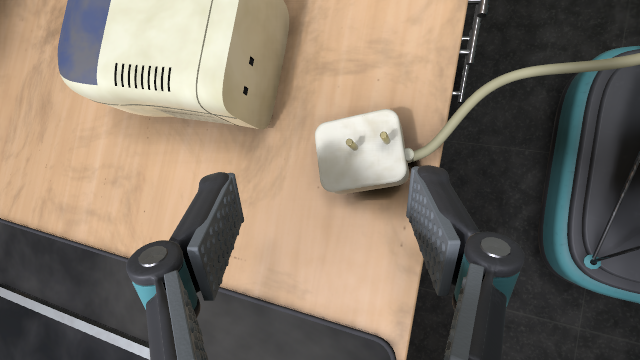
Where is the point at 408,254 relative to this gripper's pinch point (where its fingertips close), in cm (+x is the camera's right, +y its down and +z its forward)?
(5.3, 3.6, 7.7)

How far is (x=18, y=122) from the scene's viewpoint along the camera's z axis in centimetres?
33.9

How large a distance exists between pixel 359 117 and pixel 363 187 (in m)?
0.042

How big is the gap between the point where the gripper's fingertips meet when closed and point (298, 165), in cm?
10.9

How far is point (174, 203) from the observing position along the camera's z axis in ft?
0.892

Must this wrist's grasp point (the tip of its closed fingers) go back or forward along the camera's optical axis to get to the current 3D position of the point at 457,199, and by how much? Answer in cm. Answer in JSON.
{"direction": "back", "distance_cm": 1.9}

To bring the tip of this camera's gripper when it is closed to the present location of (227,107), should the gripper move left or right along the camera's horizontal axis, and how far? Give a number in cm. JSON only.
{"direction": "left", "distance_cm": 5.5}

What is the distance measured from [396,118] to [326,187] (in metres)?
0.057

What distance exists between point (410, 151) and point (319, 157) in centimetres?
5.4

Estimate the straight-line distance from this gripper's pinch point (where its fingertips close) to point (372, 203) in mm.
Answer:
93

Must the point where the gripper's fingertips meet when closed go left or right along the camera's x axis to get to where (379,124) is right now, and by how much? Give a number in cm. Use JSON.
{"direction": "right", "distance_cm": 3.3}

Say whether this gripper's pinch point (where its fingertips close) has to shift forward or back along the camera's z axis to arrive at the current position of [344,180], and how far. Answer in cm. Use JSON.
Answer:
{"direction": "forward", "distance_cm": 6.7}

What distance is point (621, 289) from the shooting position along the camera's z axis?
2.143ft

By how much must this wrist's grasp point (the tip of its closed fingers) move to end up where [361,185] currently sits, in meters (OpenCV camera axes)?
(0.023, -0.007, 0.064)

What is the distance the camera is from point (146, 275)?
92 millimetres

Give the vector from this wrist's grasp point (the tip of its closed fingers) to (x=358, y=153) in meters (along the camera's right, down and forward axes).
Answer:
(0.021, -0.026, 0.067)

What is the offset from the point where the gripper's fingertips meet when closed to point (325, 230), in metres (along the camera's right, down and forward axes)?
(0.002, 0.023, 0.095)

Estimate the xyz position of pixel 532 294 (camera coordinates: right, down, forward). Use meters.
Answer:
(0.514, 0.277, 0.832)

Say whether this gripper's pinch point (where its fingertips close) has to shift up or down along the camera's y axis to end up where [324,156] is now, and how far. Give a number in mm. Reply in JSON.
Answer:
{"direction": "up", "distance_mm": 25}

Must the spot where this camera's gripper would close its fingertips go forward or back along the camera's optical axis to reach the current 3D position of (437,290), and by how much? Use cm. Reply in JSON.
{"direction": "back", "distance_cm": 2.5}
